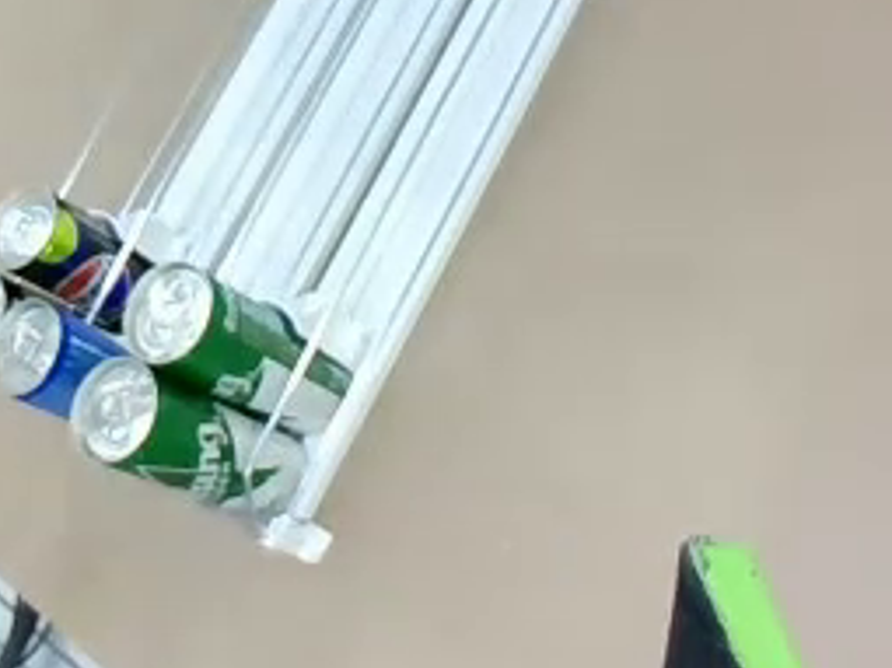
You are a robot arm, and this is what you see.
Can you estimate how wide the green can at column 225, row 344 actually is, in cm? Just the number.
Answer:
5.0
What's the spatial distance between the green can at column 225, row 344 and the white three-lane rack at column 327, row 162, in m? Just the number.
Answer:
0.195
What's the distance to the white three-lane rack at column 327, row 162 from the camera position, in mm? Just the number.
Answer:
758
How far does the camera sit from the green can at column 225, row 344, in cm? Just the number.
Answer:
58.8
